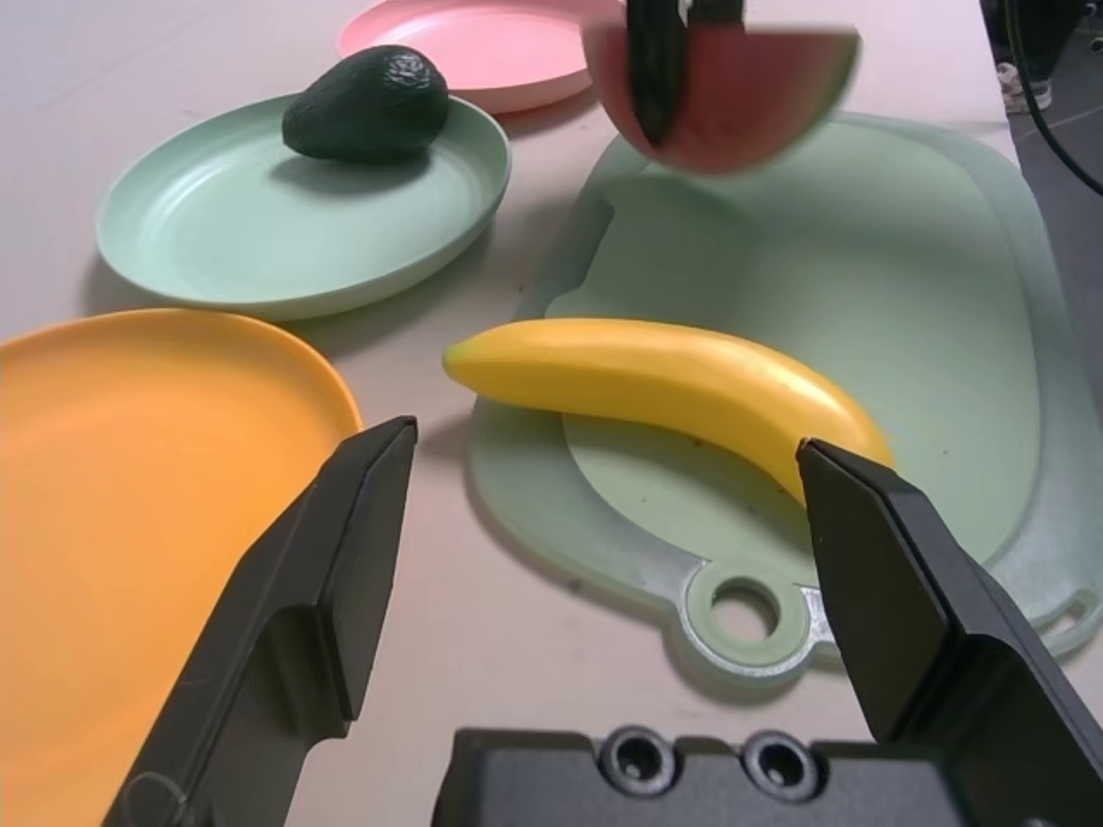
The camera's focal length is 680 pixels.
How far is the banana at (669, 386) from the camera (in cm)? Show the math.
Real size: about 13.4 cm
Endpoints: (496, 328), (891, 461)
Size in pixels = sqrt((891 - 496)^2 + (461 - 328)^2) = 417 px
Distance = focal length * real size / size in pixels = 680 * 13.4 / 417 = 21.9 cm
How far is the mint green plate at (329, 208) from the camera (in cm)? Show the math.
Real size: about 19.1 cm
Endpoints: (104, 206), (495, 210)
Size in pixels = sqrt((495 - 104)^2 + (210 - 206)^2) = 391 px
Distance = focal length * real size / size in pixels = 680 * 19.1 / 391 = 33.2 cm
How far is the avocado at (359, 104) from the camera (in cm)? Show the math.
Real size: about 8.5 cm
Endpoints: (292, 104), (448, 104)
Size in pixels = 448 - 292 = 156 px
Distance = focal length * real size / size in pixels = 680 * 8.5 / 156 = 37.1 cm
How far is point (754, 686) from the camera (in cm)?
18.7
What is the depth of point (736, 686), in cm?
18.8
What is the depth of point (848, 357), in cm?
26.6
